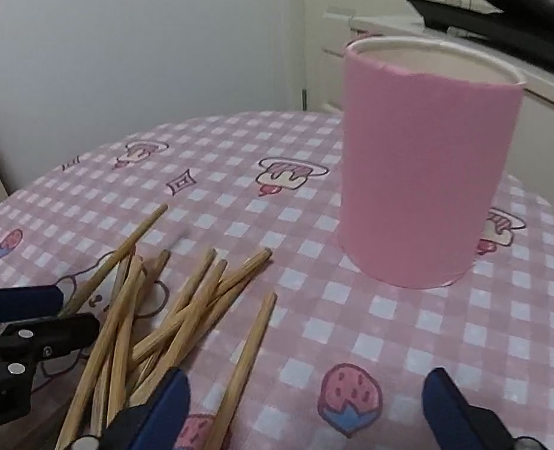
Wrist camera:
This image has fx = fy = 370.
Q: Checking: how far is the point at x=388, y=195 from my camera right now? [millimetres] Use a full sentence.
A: The distance between the lens and the point at x=388, y=195 is 153 mm.
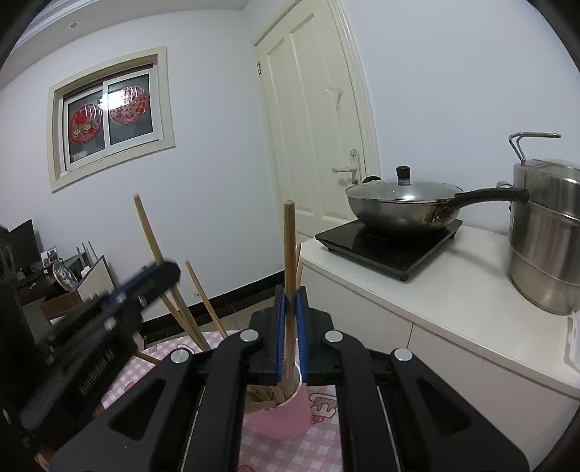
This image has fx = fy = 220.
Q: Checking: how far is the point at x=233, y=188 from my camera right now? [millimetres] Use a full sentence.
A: The distance between the lens and the point at x=233, y=188 is 1567 mm.
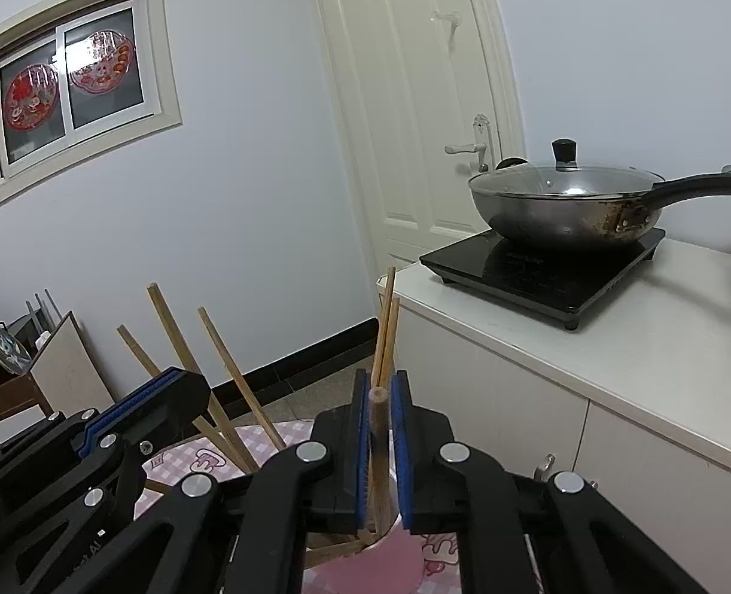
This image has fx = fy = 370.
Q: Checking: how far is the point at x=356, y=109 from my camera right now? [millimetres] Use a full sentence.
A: The distance between the lens and the point at x=356, y=109 is 1378 mm.
